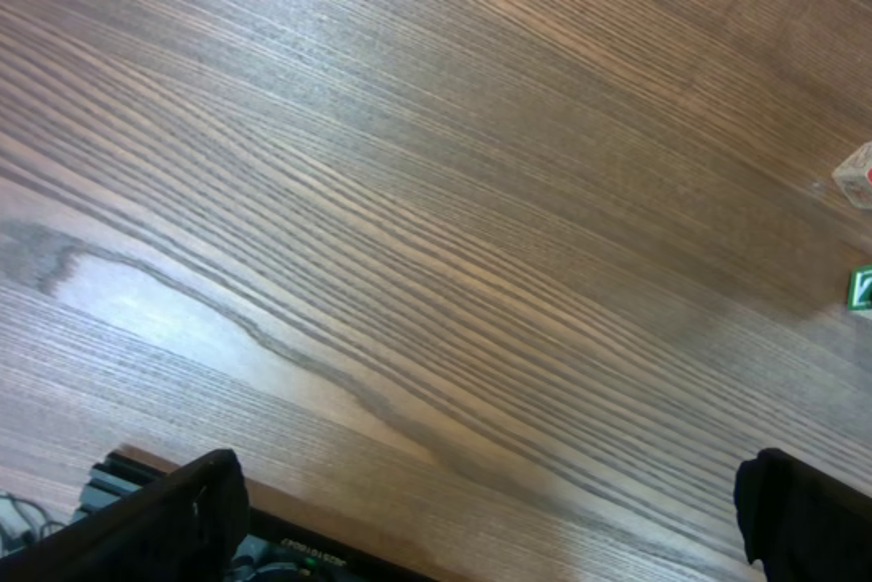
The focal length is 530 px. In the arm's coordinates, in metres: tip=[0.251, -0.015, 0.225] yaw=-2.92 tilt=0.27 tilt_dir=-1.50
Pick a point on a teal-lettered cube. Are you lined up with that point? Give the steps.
Teal-lettered cube: at (871, 274)
Going straight down, the gripper lands at: (483, 275)
Offset right in the picture ≈ 0.247 m
Offset up in the picture ≈ 0.002 m
Picture right, in the arm's axes = (cos(yaw), sin(yaw)) = (cos(-2.92), sin(-2.92)) = (-0.976, -0.220)
Picture up, in the arm's axes = (-sin(yaw), cos(yaw)) = (0.220, -0.976)
Move = offset right × picture right + offset up × picture up = 0.247 × (-0.976, -0.220) + 0.002 × (0.220, -0.976) = (-0.241, -0.056) m
Goal = tip + move = (0.251, -0.015) + (-0.241, -0.056) = (0.010, -0.071) m
Distance to move = √((-0.241)² + (-0.056)²) = 0.247 m
Lined up (within 0.02 m)? 0.247 ≥ 0.02, so no
